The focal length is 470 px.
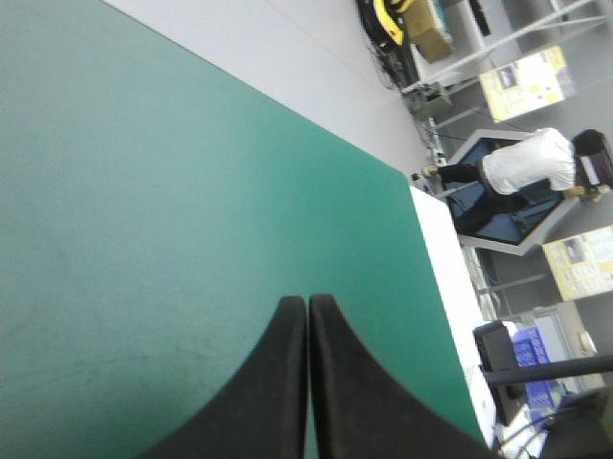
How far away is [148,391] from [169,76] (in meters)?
0.306

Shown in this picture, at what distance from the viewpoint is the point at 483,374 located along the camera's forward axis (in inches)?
48.32

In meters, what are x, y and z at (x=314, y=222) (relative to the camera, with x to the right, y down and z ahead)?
(0.016, 0.022, 0.638)

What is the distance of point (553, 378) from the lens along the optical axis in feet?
3.735

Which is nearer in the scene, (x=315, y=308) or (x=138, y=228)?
(x=315, y=308)

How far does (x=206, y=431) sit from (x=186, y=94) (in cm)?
47.9

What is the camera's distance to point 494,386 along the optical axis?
1.229 meters

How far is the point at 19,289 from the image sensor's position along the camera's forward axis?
299mm

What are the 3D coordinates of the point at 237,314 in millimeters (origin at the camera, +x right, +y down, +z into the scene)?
(-62, 103, 452)

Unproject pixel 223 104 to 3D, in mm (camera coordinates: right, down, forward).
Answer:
(-93, -120, 557)

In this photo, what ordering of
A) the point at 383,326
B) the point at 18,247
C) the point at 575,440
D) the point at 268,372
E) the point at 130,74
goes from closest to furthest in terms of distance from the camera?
1. the point at 268,372
2. the point at 18,247
3. the point at 130,74
4. the point at 383,326
5. the point at 575,440

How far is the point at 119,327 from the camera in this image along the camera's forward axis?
346 millimetres

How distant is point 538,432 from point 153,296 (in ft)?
3.731

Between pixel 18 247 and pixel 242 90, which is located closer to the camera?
pixel 18 247

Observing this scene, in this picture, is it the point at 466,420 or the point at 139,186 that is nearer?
the point at 139,186

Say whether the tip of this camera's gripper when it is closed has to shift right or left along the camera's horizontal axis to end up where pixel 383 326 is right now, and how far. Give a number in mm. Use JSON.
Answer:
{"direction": "right", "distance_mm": 117}

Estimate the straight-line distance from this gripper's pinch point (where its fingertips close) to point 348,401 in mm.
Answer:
48

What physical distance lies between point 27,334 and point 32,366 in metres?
0.020

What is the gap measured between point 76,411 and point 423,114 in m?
4.806

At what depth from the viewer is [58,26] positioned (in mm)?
398

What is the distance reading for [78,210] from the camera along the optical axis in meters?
0.351

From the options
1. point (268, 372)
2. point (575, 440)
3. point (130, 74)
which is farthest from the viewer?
point (575, 440)

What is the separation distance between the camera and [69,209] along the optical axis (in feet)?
1.133

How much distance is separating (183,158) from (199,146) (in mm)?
33

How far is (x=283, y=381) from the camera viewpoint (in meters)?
0.079

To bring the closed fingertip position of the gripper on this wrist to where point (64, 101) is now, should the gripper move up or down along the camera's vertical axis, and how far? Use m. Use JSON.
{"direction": "up", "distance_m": 0.114}

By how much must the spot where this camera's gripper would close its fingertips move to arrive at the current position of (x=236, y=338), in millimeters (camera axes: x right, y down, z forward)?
(-63, 91, 321)
